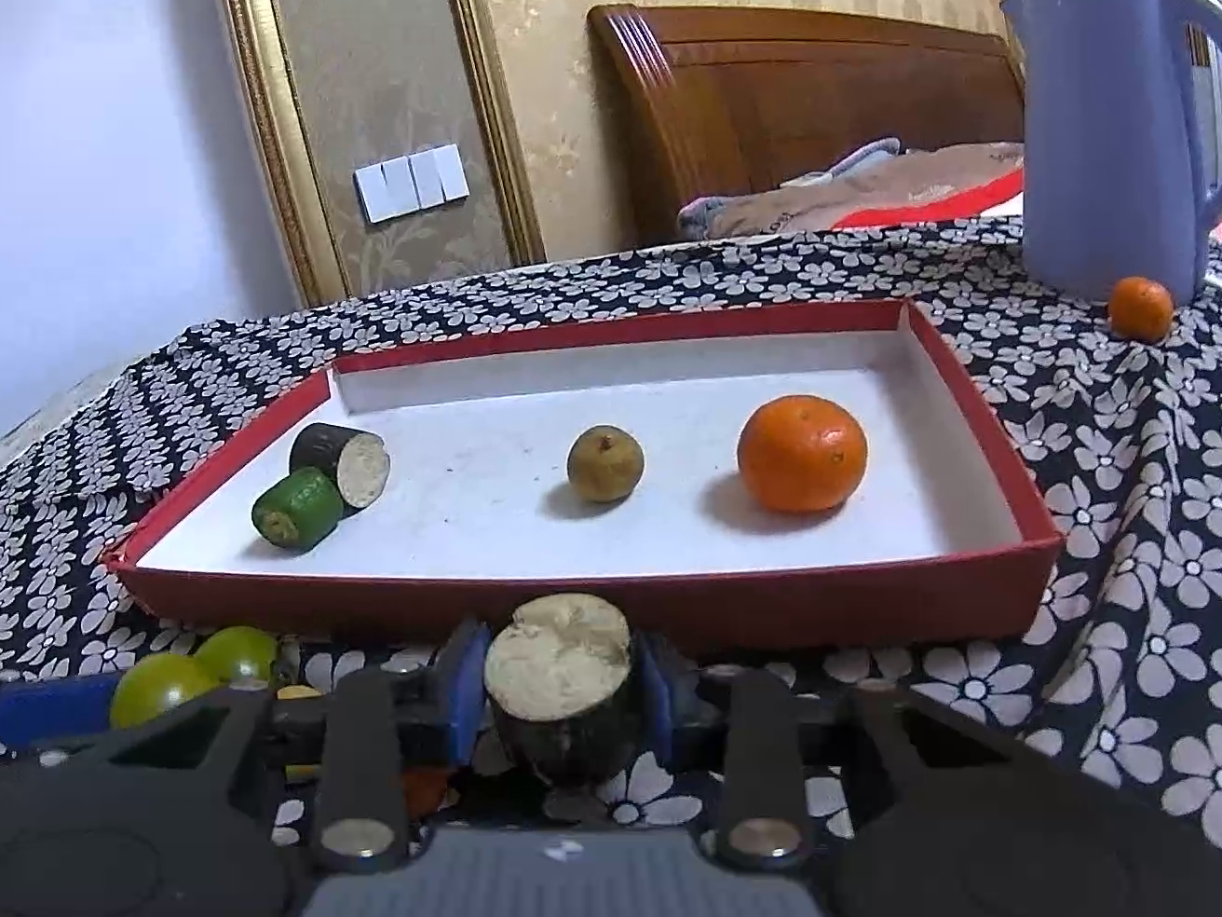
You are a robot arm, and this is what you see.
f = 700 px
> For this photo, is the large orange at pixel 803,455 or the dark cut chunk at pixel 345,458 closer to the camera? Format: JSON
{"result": "large orange"}
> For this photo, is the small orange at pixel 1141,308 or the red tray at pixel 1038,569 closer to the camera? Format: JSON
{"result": "red tray"}
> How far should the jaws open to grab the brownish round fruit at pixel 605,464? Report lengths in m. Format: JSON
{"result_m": 0.028}
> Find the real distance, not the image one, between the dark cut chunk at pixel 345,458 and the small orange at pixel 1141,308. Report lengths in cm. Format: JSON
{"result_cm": 42.7}
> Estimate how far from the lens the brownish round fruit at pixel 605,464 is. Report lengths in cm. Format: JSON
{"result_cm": 24.7}
